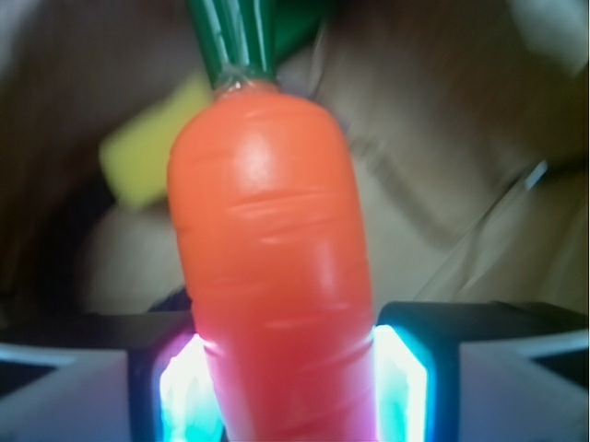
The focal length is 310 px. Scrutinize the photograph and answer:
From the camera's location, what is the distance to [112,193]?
0.519ft

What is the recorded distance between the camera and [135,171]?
13.1 centimetres

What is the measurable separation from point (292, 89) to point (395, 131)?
66 mm

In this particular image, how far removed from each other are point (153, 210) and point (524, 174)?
0.208 meters

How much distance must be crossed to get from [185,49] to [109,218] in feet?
0.323

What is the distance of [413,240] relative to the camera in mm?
175

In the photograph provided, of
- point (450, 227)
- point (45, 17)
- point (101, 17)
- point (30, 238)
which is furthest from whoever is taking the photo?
point (450, 227)

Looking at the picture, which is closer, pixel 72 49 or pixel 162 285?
pixel 72 49

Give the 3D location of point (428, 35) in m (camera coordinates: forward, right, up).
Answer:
(0.166, 0.085, 0.110)

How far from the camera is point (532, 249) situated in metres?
0.158

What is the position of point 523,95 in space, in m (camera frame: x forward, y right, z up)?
(0.140, 0.121, 0.065)

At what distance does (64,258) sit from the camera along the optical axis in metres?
0.151

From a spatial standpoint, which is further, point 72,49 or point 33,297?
point 33,297

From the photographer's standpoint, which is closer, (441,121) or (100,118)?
(100,118)

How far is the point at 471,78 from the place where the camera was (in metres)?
0.165

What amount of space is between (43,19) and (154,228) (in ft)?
0.344

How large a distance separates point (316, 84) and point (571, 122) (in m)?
0.127

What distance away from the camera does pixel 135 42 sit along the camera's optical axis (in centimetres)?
13.1

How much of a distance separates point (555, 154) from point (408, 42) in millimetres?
102

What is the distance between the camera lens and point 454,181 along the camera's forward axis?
0.175 m

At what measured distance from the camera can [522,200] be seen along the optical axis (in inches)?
6.36

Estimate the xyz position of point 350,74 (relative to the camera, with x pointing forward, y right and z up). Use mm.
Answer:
(181, 43, 92)

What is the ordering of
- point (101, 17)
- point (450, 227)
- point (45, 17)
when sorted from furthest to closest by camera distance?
1. point (450, 227)
2. point (101, 17)
3. point (45, 17)
